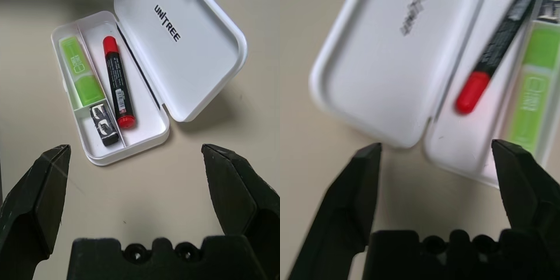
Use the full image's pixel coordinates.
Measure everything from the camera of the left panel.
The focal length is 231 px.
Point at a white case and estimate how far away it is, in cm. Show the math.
Pixel: (143, 135)
Opposite edges: (68, 98), (241, 31)
Span in pixels = sqrt((241 - 68)**2 + (98 - 31)**2) = 186 px
True span ~ 16.9 cm
Depth = focal length * true span / span in pixels = 231 * 16.9 / 186 = 21.0 cm
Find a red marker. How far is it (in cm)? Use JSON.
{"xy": [119, 87], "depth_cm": 23.9}
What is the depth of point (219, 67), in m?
0.172
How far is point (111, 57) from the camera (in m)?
0.259
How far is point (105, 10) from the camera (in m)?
0.316
